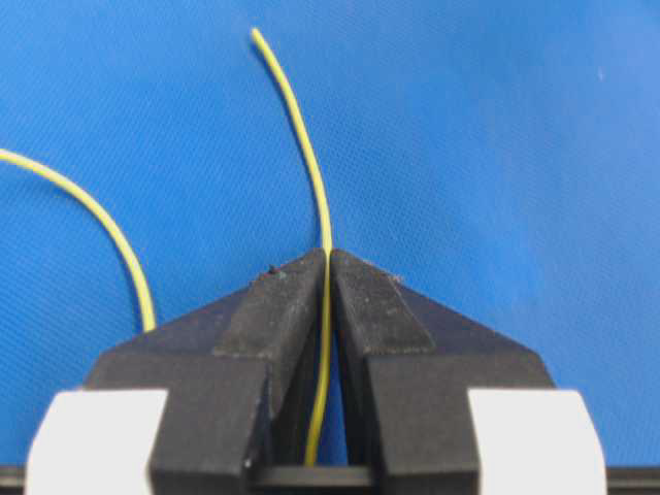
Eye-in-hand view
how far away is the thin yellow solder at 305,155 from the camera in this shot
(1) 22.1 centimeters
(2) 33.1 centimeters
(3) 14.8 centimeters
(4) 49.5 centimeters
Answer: (3) 14.8 centimeters
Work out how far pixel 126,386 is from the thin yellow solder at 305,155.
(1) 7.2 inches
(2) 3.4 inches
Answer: (2) 3.4 inches
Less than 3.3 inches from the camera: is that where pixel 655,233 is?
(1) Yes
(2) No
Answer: (2) No
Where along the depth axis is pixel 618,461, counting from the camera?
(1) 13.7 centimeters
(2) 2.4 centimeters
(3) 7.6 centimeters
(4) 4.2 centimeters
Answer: (1) 13.7 centimeters
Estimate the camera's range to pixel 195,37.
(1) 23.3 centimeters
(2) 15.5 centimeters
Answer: (2) 15.5 centimeters
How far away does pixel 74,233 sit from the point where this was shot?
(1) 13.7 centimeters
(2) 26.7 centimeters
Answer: (1) 13.7 centimeters
